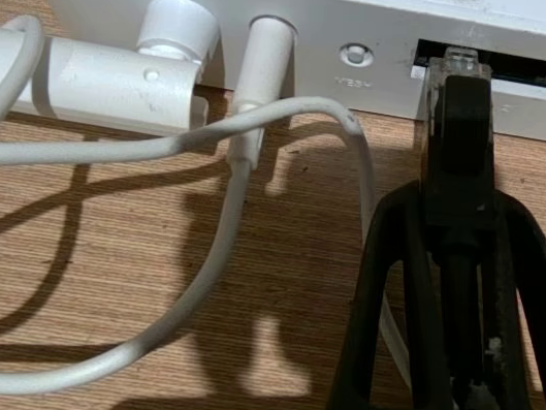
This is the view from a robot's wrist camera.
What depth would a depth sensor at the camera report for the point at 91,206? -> 5.3 in, roughly.
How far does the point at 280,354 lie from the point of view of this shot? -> It's about 4.6 in away.
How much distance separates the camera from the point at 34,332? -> Around 4.8 in.
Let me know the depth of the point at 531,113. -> Looks like 5.0 in.
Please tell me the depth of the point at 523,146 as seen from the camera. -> About 5.3 in.
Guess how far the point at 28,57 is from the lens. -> Roughly 4.5 in.
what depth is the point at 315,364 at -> It's about 4.6 in away.
